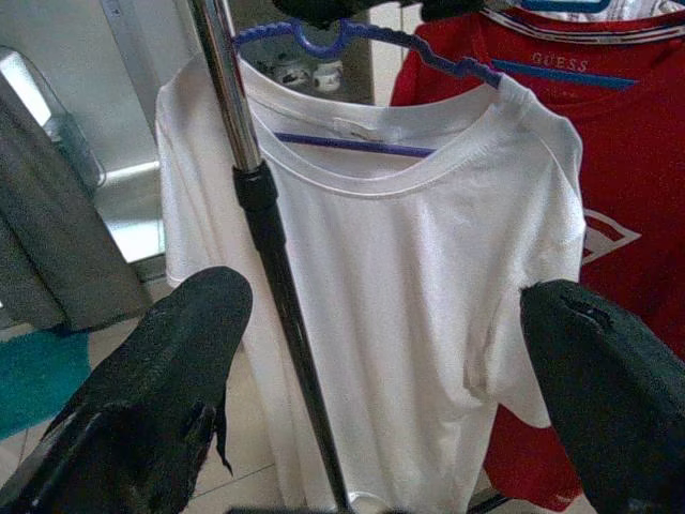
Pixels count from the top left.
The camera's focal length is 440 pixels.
Determine the distance from pixel 587,477 to pixel 219,199. [mm]
379 millimeters
Determine the distance from pixel 400,299 to pixel 431,278. [mm]
44 millimeters
Determine the distance from pixel 21,312 to pixel 448,405. [mm]
1013 millimeters
Which is closest to the camera between pixel 587,477 and pixel 431,278?
pixel 587,477
What depth does the camera see pixel 21,312 at? [mm]
1011 millimeters
What's the camera depth reading for pixel 247,156? [mm]
323 millimeters
